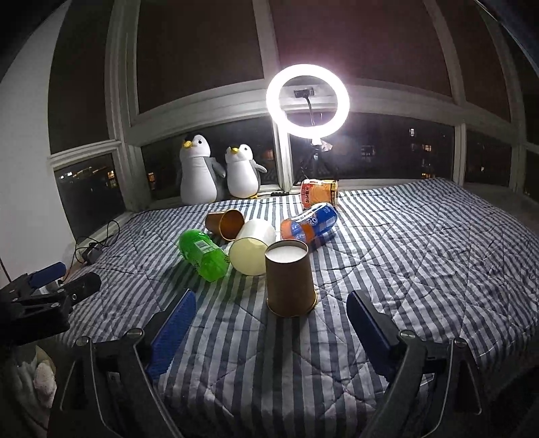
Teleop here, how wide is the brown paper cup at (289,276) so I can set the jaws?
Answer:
5.8 cm.
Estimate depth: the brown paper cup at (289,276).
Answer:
24.2 cm.
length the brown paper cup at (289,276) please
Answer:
10.4 cm.
